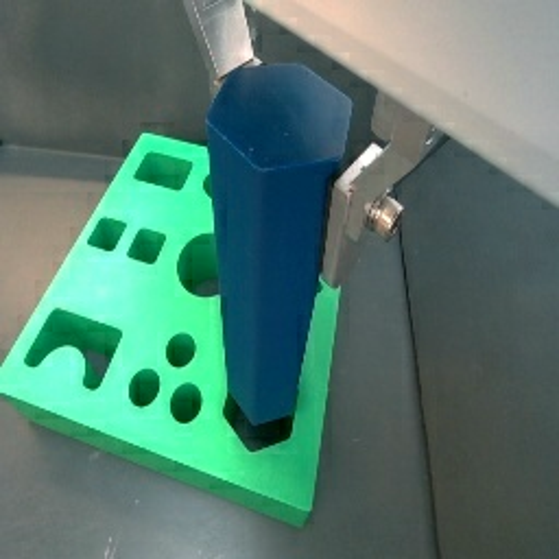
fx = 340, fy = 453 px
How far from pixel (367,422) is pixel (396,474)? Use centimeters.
4
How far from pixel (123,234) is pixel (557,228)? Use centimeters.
35
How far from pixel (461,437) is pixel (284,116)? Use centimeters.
23
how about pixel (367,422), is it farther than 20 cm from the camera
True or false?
True.
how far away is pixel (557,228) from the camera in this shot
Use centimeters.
25
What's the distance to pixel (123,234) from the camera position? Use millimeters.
302
